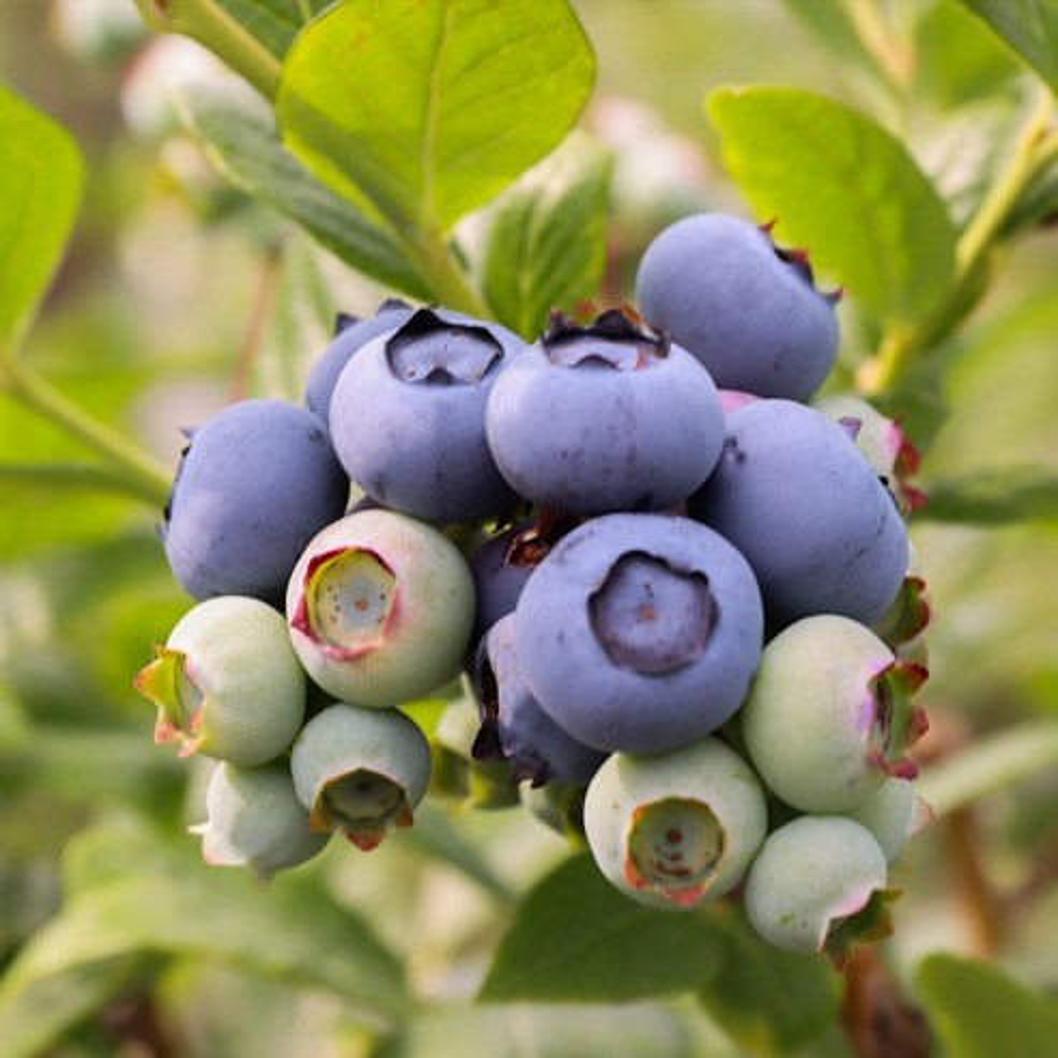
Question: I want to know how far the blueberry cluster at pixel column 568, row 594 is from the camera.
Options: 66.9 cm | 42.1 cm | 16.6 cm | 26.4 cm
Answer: 16.6 cm

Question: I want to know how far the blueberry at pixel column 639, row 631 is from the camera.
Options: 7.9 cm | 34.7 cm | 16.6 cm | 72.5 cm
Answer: 16.6 cm

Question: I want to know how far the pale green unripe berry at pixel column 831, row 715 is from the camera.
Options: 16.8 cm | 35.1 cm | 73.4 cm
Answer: 16.8 cm

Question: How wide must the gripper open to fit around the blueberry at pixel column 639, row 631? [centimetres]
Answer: 1.5 cm

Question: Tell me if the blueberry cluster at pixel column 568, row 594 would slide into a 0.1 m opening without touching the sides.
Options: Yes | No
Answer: Yes

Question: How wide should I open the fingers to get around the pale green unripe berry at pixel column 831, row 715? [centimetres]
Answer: 1.2 cm

